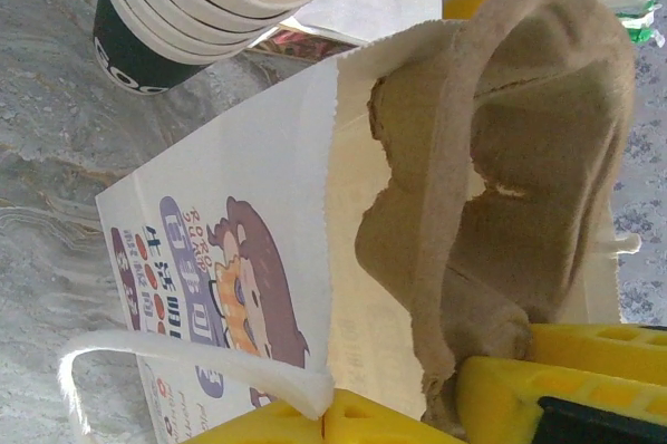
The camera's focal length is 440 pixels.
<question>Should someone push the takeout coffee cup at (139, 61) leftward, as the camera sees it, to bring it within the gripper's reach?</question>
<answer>no</answer>
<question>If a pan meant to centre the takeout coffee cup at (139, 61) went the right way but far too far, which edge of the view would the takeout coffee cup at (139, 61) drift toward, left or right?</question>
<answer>right</answer>
